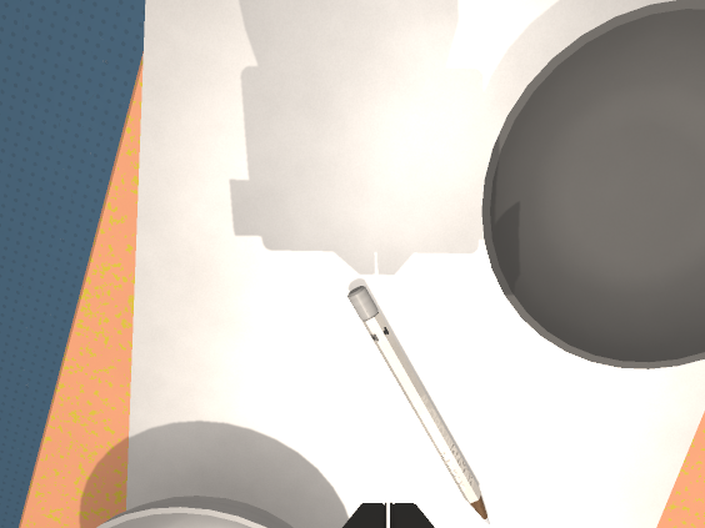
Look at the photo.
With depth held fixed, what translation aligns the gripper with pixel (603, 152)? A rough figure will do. Translate 9 centimeters right and 10 centimeters up.
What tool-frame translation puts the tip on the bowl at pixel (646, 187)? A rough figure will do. 11 centimeters right, 9 centimeters up and 9 centimeters forward, relative to the hand.
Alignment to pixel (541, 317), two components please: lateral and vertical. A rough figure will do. Go 6 centimeters right and 4 centimeters up.
